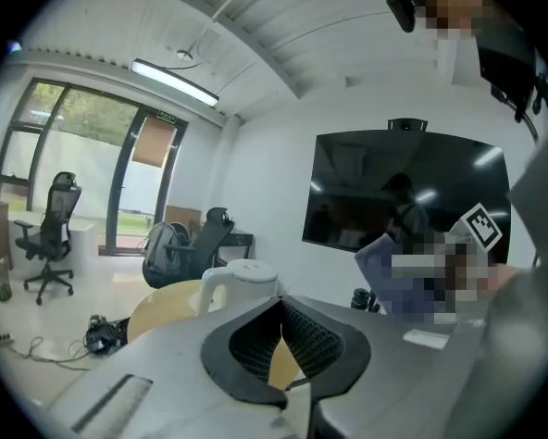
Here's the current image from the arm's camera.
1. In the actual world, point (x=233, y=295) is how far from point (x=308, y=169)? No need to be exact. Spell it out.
One hundred thirty centimetres.
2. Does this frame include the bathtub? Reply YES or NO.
NO.
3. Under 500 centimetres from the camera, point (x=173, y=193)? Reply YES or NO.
YES.
